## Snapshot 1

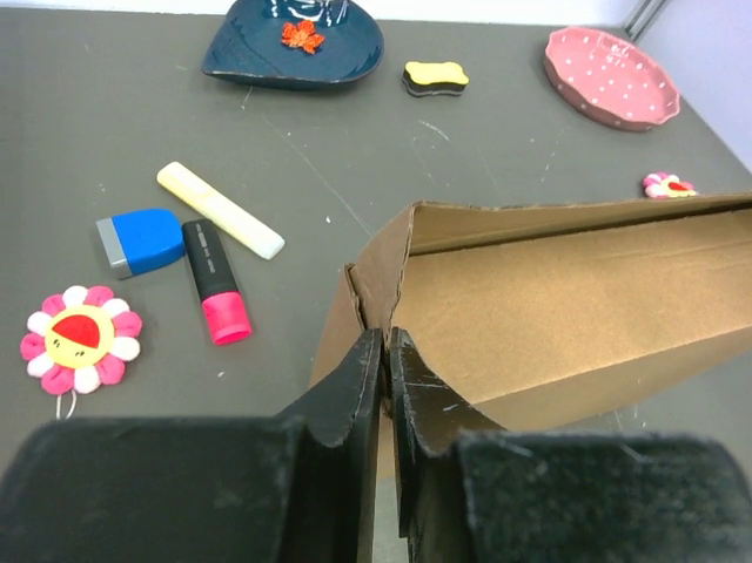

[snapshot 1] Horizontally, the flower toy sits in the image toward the left.
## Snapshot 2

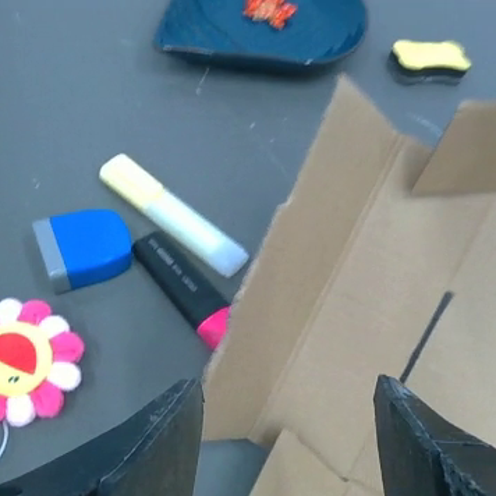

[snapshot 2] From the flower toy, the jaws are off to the right as seen in the photo.
